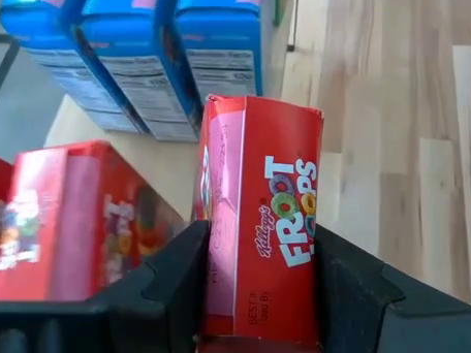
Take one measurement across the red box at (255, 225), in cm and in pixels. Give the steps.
Real size ≈ 2.8 cm
Edges: (211, 225), (314, 227)
Size in pixels = √((314 - 211)² + (227 - 225)²) = 103 px
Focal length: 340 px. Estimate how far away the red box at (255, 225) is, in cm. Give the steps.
Depth = focal length × real size / size in pixels = 340 × 2.8 / 103 = 9.2 cm
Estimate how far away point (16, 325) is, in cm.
3.5
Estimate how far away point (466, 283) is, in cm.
33.4
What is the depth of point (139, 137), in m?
0.278
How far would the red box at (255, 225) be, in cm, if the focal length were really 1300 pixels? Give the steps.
Depth = focal length × real size / size in pixels = 1300 × 2.8 / 103 = 35.3 cm
